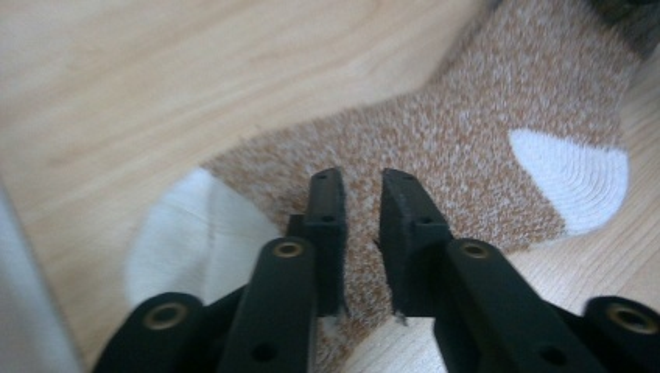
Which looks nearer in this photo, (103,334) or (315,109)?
(103,334)

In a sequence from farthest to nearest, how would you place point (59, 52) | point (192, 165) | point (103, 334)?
point (59, 52) > point (192, 165) > point (103, 334)

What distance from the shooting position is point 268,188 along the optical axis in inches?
6.59

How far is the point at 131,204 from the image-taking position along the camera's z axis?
0.165 meters

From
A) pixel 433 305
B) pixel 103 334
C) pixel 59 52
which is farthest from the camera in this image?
pixel 59 52

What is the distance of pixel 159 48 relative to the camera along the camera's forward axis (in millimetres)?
201

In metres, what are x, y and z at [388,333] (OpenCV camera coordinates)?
(0.026, 0.064, 0.148)

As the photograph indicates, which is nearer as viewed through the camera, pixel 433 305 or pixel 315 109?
pixel 433 305

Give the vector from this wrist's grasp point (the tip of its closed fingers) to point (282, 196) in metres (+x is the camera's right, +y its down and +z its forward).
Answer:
(-0.033, -0.003, 0.052)

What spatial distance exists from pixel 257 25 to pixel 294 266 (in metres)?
0.189

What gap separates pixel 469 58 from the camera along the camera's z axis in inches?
7.88

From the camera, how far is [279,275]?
0.065m

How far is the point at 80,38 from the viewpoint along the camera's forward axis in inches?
7.93

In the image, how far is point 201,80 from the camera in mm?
194

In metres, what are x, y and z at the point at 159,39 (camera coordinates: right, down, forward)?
(-0.104, -0.090, 0.204)

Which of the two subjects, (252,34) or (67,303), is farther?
(252,34)

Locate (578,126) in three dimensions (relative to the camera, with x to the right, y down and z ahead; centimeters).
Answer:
(13.6, -3.3, 18.3)

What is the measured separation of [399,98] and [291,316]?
162mm

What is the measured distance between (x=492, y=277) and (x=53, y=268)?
0.180 meters

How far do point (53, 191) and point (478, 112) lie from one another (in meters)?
0.224

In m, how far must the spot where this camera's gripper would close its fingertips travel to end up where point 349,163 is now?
0.064

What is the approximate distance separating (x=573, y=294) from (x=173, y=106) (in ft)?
0.738

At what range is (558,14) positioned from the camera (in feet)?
0.640

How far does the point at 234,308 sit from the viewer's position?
0.068 metres

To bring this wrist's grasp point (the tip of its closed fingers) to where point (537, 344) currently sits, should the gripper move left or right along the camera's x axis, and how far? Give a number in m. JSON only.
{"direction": "right", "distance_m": 0.020}

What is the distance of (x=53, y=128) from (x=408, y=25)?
0.704 ft

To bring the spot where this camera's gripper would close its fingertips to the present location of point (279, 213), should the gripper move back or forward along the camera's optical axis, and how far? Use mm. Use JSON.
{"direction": "forward", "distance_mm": 48}
